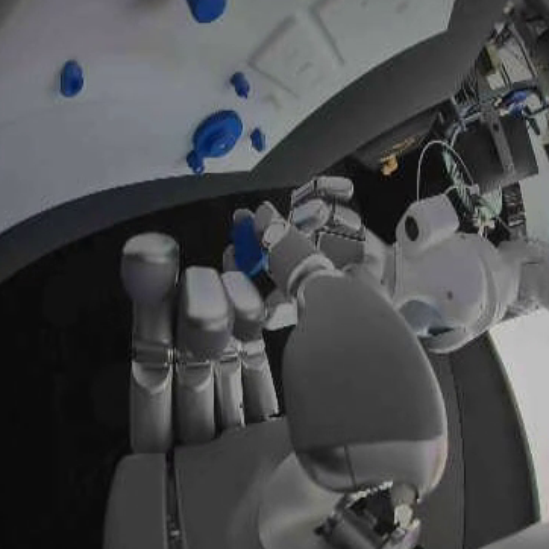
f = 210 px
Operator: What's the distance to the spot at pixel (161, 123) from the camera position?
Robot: About 15.7 cm from the camera.
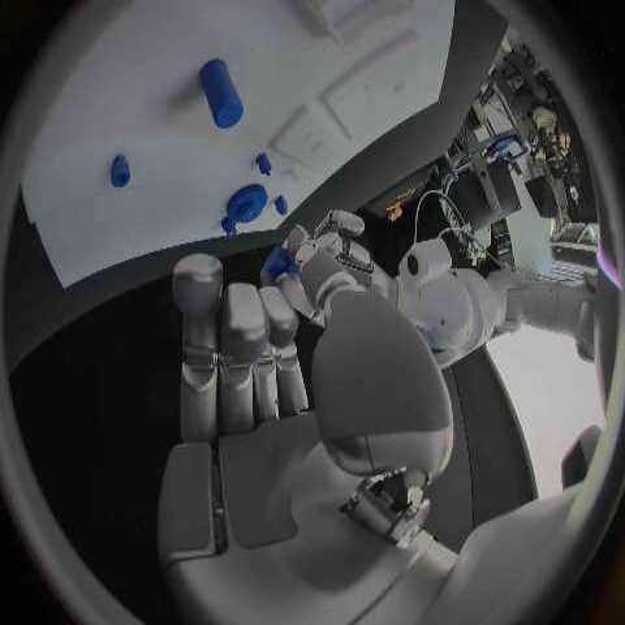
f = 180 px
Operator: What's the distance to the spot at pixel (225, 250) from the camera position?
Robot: About 33.9 cm from the camera.
